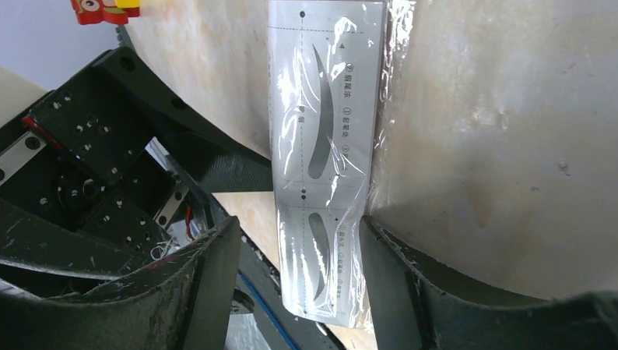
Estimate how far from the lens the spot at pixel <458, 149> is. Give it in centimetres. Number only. 10.0
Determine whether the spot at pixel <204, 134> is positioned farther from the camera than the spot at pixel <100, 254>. yep
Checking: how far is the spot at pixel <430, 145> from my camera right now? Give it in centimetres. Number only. 10.8
